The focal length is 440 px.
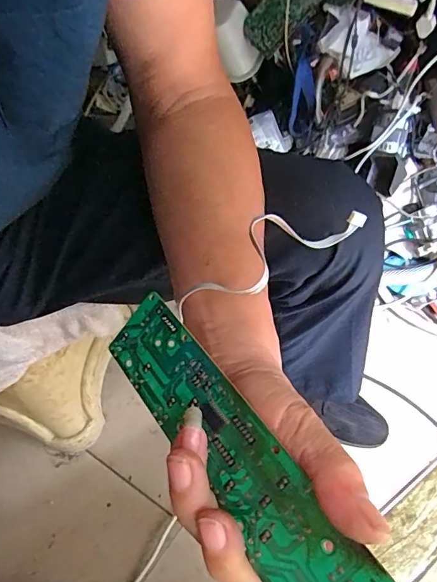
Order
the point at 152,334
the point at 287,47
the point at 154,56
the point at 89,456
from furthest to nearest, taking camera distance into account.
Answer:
the point at 287,47 > the point at 89,456 > the point at 154,56 > the point at 152,334

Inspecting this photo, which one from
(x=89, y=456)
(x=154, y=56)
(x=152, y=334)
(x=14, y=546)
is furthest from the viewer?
(x=89, y=456)

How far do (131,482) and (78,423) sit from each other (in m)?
0.13

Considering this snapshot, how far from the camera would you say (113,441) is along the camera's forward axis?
76.3cm

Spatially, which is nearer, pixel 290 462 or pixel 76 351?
pixel 290 462

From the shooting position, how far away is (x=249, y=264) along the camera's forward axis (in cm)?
30.0

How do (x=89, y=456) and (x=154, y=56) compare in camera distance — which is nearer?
(x=154, y=56)

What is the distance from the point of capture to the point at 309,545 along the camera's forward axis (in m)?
0.17

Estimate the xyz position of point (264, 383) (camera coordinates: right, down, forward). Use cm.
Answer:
(2.4, 4.8, 22.1)

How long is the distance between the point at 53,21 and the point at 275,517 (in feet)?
0.93

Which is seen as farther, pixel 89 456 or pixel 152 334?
pixel 89 456

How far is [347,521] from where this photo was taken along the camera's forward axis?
160mm

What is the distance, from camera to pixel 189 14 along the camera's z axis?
12.60 inches

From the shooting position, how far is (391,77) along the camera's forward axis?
1.01 meters

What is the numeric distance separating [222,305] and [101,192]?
22.0cm

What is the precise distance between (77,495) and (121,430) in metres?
0.12

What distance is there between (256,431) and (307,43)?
87.1 centimetres

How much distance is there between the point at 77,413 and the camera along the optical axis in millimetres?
703

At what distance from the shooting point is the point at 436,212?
936 millimetres

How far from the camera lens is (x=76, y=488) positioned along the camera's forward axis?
2.365 ft

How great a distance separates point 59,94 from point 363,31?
0.78 metres

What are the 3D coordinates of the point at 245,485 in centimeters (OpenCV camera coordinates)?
(1.3, 9.1, 19.7)

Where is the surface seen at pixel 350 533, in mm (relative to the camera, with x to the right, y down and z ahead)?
(51, 94, 158)
